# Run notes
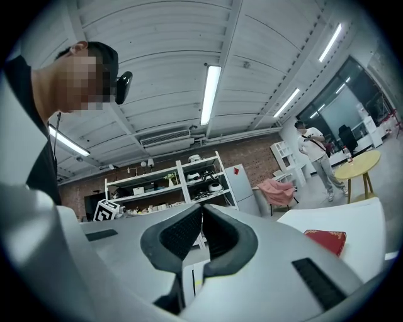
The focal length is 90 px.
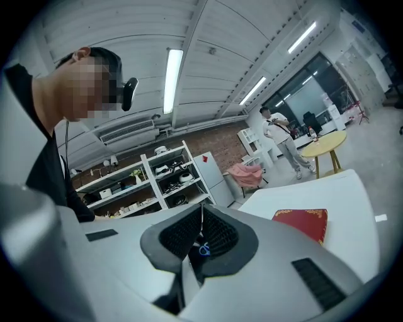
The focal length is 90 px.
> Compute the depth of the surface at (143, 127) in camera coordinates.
2.00 metres
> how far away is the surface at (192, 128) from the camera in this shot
3.08 metres
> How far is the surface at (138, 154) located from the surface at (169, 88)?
2.04 metres
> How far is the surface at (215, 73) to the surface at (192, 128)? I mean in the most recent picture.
1.74 metres
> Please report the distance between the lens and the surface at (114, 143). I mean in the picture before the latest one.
2.08 metres
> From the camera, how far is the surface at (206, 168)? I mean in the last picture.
2.35 metres
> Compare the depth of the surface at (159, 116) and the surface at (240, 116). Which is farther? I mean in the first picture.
The surface at (240, 116)
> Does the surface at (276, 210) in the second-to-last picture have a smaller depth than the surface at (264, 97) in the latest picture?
Yes
